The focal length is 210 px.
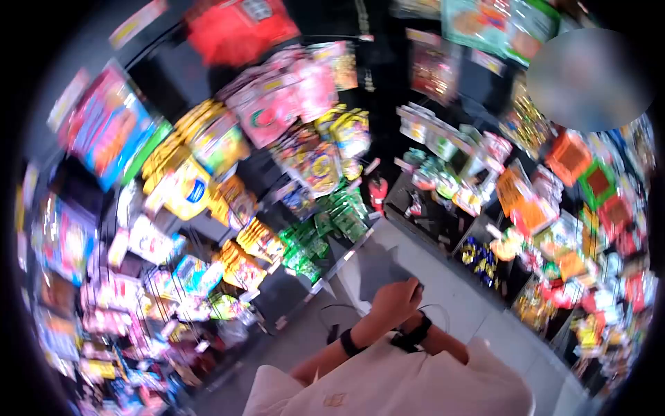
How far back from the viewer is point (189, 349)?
905mm

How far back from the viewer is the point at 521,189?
1.821 feet

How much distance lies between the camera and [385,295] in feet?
1.308

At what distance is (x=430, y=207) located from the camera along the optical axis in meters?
1.503

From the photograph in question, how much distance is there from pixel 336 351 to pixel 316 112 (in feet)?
2.326

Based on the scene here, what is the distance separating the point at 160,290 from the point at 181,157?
2.284ft

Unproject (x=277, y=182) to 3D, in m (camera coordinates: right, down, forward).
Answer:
(-0.330, -0.215, 1.089)

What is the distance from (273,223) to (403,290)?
1.101 meters

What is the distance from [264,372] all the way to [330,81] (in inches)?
33.30

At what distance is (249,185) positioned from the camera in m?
0.926

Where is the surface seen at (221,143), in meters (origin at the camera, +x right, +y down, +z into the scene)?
(-0.362, -0.245, 0.549)

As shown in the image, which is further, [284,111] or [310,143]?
[310,143]

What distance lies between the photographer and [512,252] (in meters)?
0.941

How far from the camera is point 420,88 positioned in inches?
26.42

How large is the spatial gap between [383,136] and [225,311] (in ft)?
5.732

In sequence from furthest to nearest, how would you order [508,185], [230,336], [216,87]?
[230,336] → [508,185] → [216,87]

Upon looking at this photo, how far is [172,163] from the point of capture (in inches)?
17.36

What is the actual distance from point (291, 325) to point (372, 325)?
1.241 meters

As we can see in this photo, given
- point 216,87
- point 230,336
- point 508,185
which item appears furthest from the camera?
point 230,336

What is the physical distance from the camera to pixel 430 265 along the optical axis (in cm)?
145.1

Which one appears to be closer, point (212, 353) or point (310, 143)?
point (310, 143)

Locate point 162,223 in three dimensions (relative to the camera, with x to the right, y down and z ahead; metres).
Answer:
(-0.635, 0.003, 0.571)

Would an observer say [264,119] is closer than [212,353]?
Yes
